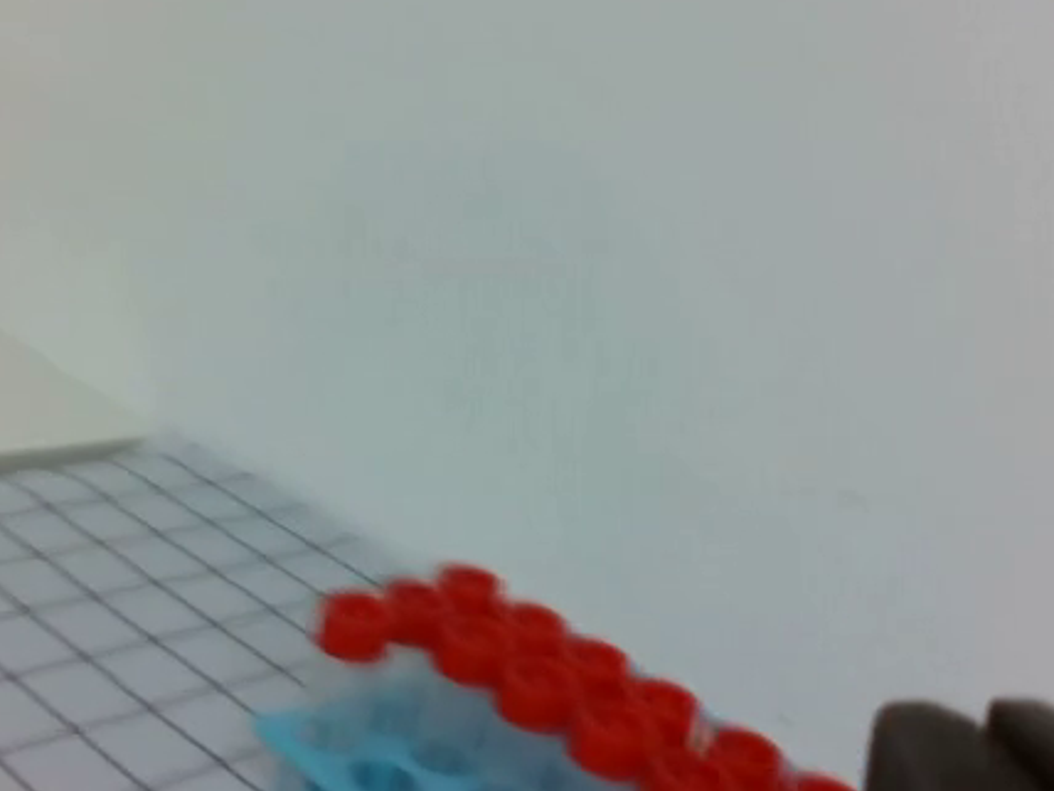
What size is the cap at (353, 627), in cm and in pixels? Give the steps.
Physical size ≈ 2.4 cm
Opposite edges: (318, 627), (390, 627)
Size in pixels = 390 - 318 = 72 px
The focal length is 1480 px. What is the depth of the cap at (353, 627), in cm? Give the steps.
Depth = focal length · physical size / size in pixels = 1480 · 2.4 / 72 = 49.3 cm
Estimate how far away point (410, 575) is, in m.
0.756
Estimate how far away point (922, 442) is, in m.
0.573
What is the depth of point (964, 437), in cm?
56.3
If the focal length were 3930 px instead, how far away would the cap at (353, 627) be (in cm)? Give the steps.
Depth = focal length · physical size / size in pixels = 3930 · 2.4 / 72 = 131.0 cm
